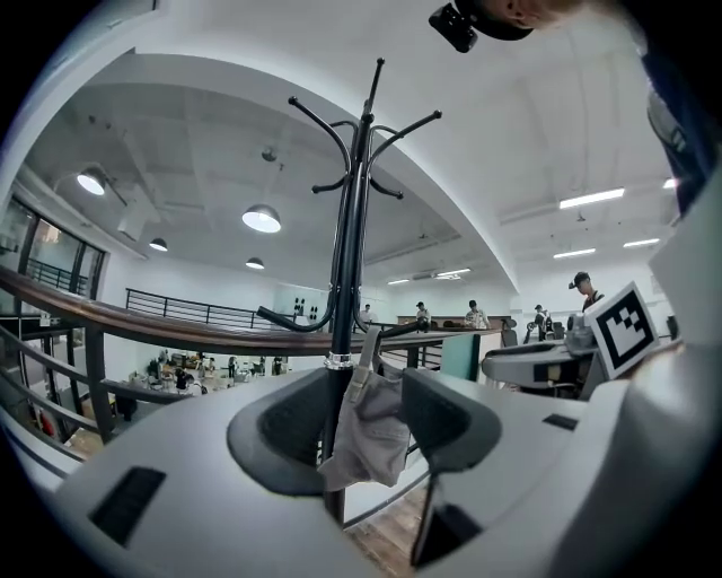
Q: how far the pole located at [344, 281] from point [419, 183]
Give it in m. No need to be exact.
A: Around 1.3 m.
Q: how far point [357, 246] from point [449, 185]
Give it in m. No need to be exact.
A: Around 1.6 m.
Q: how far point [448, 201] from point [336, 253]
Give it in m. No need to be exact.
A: Around 1.5 m.
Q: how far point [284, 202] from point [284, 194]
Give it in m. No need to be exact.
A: Around 0.2 m.
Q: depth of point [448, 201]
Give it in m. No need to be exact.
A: Around 1.4 m.
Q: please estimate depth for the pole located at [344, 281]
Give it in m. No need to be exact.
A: Around 0.3 m.
